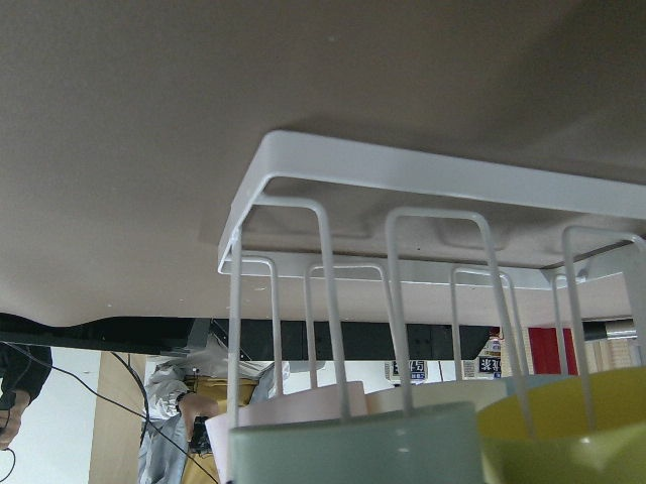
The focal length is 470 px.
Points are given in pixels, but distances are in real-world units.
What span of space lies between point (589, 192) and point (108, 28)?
0.16 m

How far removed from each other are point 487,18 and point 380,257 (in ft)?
0.63

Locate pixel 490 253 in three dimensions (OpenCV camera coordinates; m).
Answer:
(0.066, 0.003, 0.185)

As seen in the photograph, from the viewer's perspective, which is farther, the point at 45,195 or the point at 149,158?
the point at 45,195

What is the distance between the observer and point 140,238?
234mm

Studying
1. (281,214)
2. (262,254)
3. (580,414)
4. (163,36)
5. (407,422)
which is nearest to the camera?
(163,36)

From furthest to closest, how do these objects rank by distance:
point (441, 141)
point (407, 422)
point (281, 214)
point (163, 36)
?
point (281, 214), point (441, 141), point (407, 422), point (163, 36)

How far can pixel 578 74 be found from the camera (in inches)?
4.51

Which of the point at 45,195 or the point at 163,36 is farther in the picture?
the point at 45,195

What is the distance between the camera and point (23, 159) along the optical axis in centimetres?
15.2

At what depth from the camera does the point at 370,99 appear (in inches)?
4.87

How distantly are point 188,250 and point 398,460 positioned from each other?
0.570 ft

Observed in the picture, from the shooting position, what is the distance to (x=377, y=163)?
145 mm

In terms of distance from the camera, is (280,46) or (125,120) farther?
(125,120)

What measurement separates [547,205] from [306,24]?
11.0 centimetres

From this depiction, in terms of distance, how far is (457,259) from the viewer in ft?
0.94

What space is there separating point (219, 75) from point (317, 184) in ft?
0.22

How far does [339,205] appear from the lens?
0.19 metres

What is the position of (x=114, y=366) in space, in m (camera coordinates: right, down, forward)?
(-0.450, 0.263, 1.011)

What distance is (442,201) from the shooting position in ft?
0.62

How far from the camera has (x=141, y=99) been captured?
12.1cm

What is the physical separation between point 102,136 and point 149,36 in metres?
0.05

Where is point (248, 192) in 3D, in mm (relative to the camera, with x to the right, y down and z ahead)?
(-25, -18, 157)
